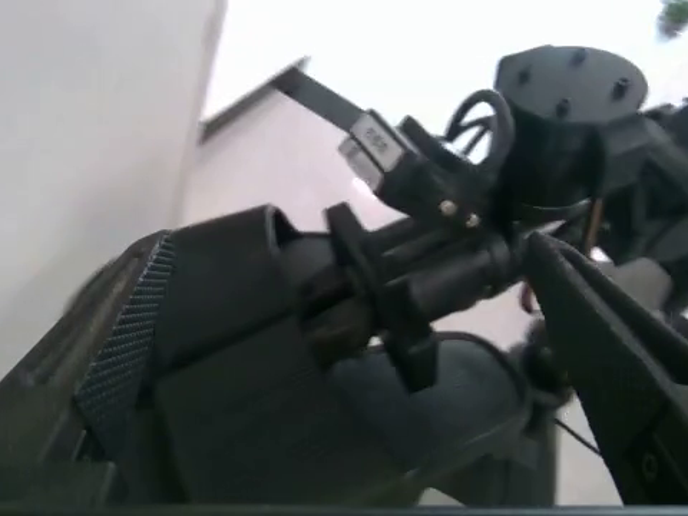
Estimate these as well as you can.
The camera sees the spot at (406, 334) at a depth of 0.22 m.
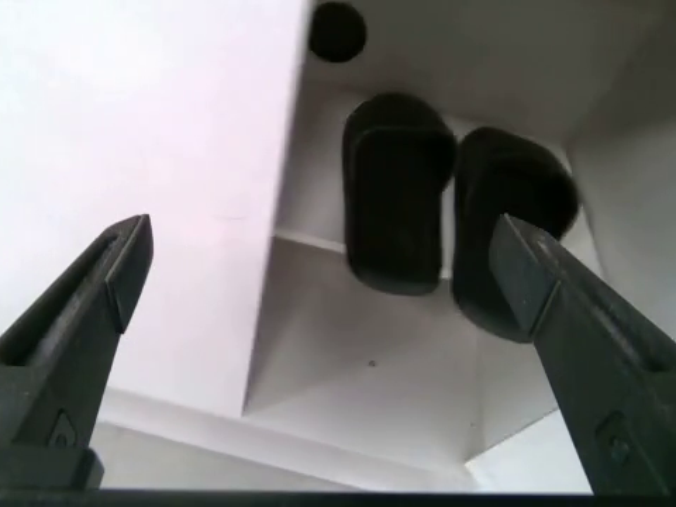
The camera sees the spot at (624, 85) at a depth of 0.43 m.
